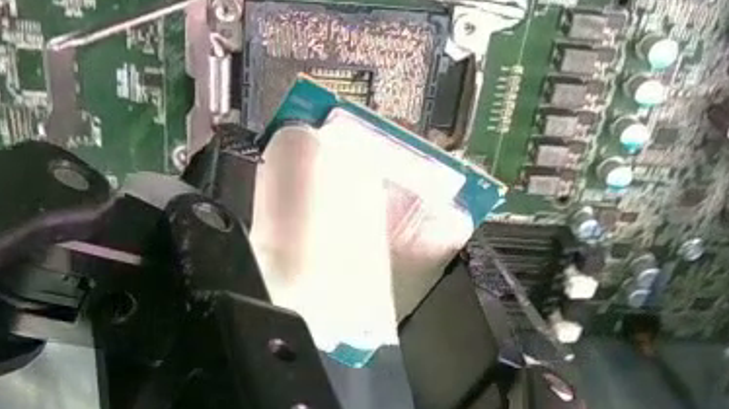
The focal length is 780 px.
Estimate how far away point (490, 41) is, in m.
0.228
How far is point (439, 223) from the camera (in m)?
0.140
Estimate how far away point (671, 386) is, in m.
0.271
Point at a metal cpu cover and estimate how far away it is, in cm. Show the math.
Position in the image: (455, 20)
Endpoints: (186, 51), (486, 49)
Apparent span = sqrt((486 - 186)**2 + (51 - 49)**2) = 300 px
Actual span ~ 8.8 cm
Distance from the camera = focal length * actual span / apparent span = 780 * 8.8 / 300 = 22.9 cm
